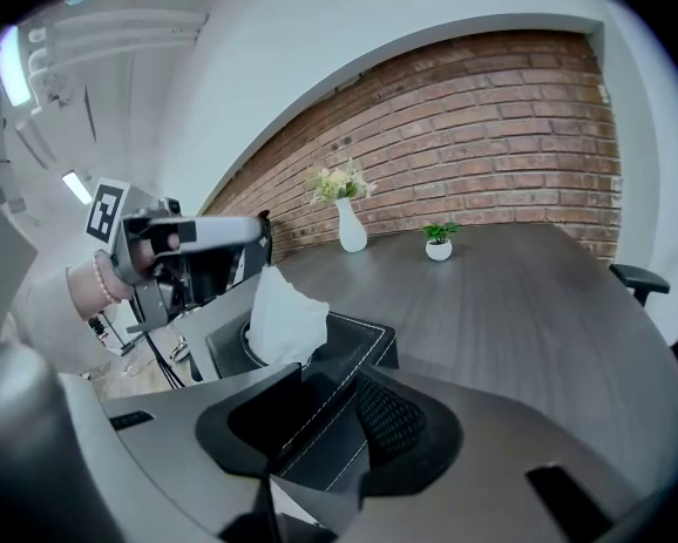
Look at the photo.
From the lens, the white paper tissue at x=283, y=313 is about 5.0 inches away.
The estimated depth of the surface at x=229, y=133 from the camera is 32.4 inches.
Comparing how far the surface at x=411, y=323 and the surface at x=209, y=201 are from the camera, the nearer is the surface at x=411, y=323.
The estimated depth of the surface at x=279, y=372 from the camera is 3.6 inches.
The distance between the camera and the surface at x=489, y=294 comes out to 9.8 inches.
